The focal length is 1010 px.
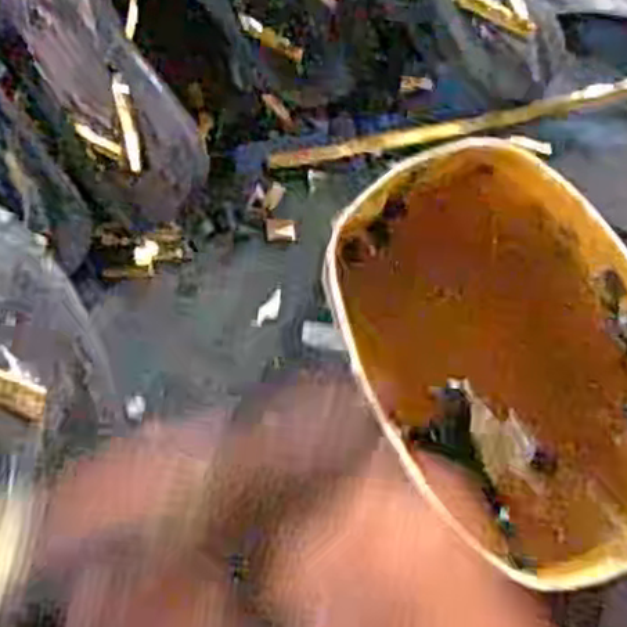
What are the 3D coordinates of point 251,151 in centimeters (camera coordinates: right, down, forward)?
(-3.4, -8.9, 54.3)

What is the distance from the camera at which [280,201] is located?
544mm

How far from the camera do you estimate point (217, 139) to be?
0.54 m

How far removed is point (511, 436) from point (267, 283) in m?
0.15

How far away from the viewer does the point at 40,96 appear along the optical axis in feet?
1.72

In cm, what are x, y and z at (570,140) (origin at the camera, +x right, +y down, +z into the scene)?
(14.0, -9.4, 54.1)

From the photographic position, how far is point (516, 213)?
47.0cm

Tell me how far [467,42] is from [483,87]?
27 millimetres

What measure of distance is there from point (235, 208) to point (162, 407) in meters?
0.11

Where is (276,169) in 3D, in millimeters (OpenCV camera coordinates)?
(-20, -79, 544)

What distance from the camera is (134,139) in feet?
1.65

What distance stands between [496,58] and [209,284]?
7.69 inches

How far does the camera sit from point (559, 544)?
0.47m

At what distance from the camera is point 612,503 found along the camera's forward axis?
47.1cm

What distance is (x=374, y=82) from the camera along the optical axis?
1.782 feet

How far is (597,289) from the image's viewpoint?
47.0 cm
